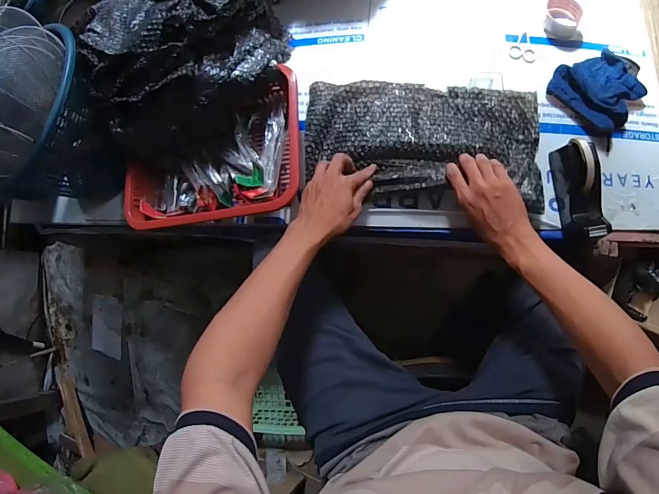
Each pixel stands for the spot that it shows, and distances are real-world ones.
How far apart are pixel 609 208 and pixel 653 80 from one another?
0.974 feet

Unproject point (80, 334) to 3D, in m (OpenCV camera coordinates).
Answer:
(-1.055, 0.374, 1.419)

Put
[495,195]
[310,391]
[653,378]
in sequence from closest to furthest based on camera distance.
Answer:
[653,378] → [495,195] → [310,391]

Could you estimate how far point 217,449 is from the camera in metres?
0.300

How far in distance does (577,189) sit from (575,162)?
0.042 meters

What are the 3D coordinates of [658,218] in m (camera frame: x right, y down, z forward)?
(0.568, -0.041, 0.526)

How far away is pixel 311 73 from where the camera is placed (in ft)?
2.297

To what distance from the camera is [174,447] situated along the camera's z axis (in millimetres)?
301

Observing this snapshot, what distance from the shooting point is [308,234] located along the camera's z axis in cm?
51.1

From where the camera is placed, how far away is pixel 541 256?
1.451 ft

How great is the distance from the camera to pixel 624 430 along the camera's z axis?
25.7 cm

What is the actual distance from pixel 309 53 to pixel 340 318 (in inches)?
19.40

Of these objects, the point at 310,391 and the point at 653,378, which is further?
the point at 310,391

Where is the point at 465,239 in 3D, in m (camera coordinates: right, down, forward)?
(0.219, -0.012, 0.625)

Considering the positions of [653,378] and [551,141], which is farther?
[551,141]

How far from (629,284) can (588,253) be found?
47.7 centimetres

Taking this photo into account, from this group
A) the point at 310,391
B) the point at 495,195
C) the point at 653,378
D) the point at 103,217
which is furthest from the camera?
the point at 103,217

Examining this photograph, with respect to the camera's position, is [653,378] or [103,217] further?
[103,217]

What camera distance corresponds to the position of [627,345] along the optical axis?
294 mm

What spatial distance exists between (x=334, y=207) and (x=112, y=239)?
1127 millimetres

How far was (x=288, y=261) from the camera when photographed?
47.1 cm

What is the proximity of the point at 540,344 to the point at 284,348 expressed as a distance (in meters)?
0.386

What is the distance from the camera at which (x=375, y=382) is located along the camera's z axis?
527 mm
